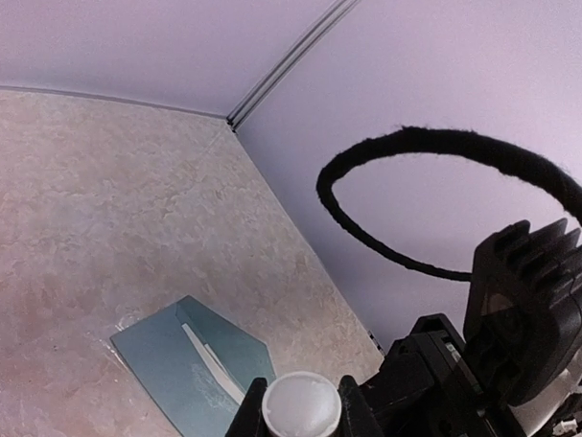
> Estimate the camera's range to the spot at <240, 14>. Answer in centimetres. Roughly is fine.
59 centimetres
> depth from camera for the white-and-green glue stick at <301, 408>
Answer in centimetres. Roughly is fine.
7 centimetres
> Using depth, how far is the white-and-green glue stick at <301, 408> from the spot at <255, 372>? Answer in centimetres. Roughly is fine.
38 centimetres
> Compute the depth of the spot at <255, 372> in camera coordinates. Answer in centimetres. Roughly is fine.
41 centimetres
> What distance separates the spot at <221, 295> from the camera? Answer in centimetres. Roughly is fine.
47 centimetres
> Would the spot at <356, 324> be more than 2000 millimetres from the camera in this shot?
no
